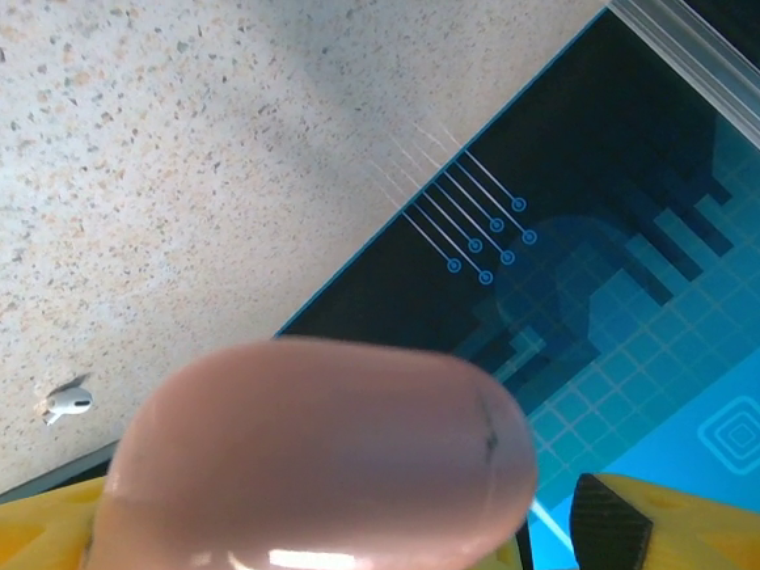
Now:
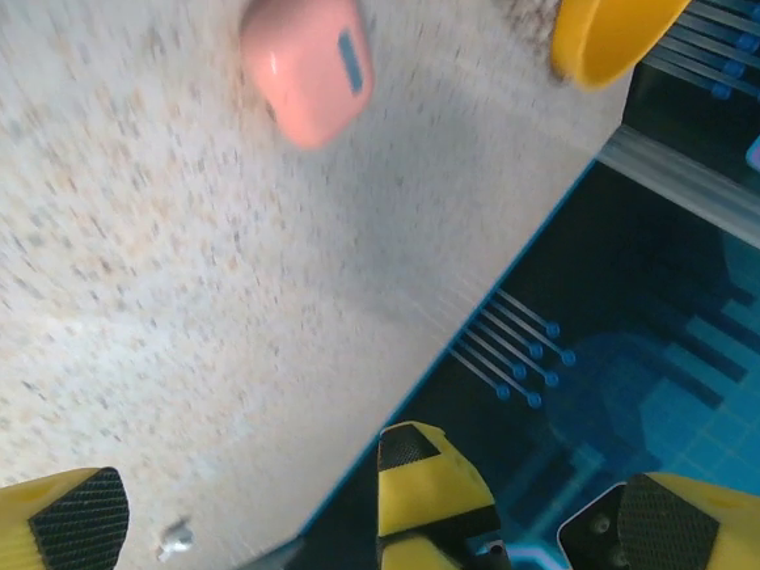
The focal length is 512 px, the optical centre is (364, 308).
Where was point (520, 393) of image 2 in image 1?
[472, 268]
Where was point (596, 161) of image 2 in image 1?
[607, 10]
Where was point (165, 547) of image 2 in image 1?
[54, 409]
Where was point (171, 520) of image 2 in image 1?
[61, 378]
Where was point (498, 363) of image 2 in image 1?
[454, 234]
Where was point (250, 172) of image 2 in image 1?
out of view
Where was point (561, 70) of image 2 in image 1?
out of view
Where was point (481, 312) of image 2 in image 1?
[443, 175]
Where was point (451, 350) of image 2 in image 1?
[404, 212]
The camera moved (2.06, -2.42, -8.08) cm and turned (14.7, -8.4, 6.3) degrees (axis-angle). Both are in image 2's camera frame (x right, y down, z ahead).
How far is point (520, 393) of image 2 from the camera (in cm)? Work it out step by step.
In image 1: (472, 268)
Lens distortion: small
Corrected for the turn = (472, 268) rotated by (-14.7, 8.4, -6.3) degrees = (557, 385)
Shift in x = 557 - 520 = 37 px
Pixels from centre = 557 - 364 = 193 px
Depth = (focal length × move right - pixels from centre × move ahead) / shift = (512 × 2.06 - 193 × (-8.08)) / 37 = (1054.72 - (-1559.44)) / 37 = 2614.16 / 37 = 70.7 cm
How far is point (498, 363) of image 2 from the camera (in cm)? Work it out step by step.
In image 1: (454, 234)
Lens distortion: small
Corrected for the turn = (454, 234) rotated by (-14.7, 8.4, -6.3) degrees = (532, 352)
Shift in x = 532 - 498 = 34 px
Pixels from centre = 532 - 364 = 168 px
Depth = (focal length × move right - pixels from centre × move ahead) / shift = (512 × 2.06 - 168 × (-8.08)) / 34 = (1054.72 - (-1357.44)) / 34 = 2412.16 / 34 = 70.9 cm
